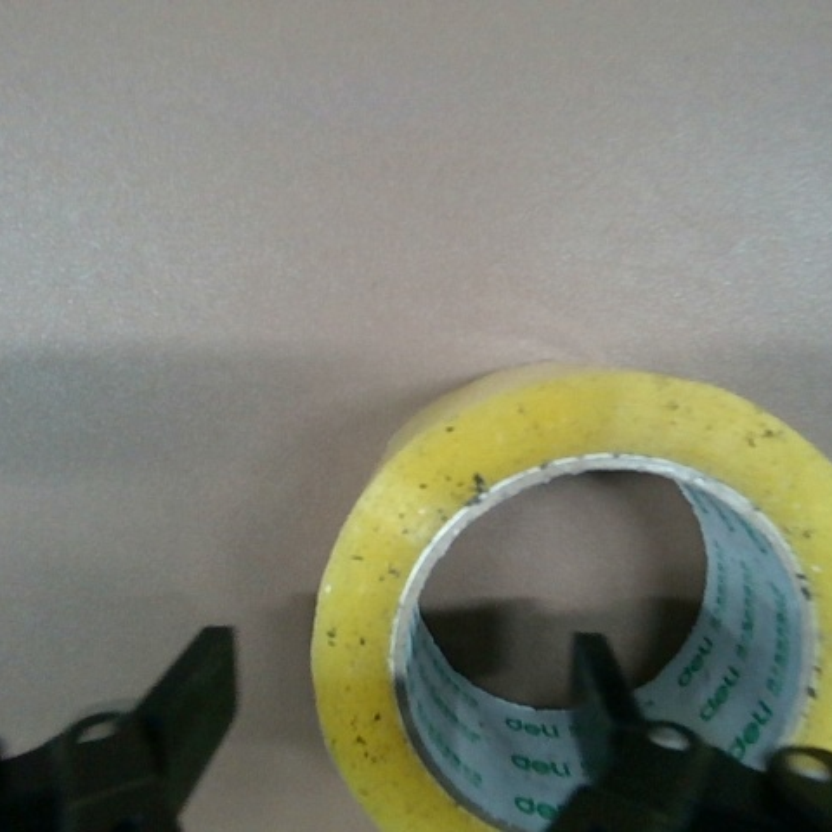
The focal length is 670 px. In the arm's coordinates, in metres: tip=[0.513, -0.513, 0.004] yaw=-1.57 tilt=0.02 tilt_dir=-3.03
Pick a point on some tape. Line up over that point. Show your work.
Tape: pixel (614, 416)
Where the gripper would land: (403, 677)
Gap right in the image ≈ 0.041 m
Gap up in the image ≈ 0.067 m
Image right, in the arm's axes = (cos(yaw), sin(yaw)) = (cos(-1.57), sin(-1.57)) = (0.001, -1.000)
Image up, in the arm's axes = (-sin(yaw), cos(yaw)) = (1.000, 0.001)
Move = gap right × image right + gap up × image up = 0.041 × (0.001, -1.000) + 0.067 × (1.000, 0.001) = (0.067, -0.041) m
Target = tip + move = (0.513, -0.513) + (0.067, -0.041) = (0.580, -0.554) m
Distance to move = √(0.067² + (-0.041)²) = 0.079 m
Lined up already (within 0.02 m)? 0.079 ≥ 0.02, so no
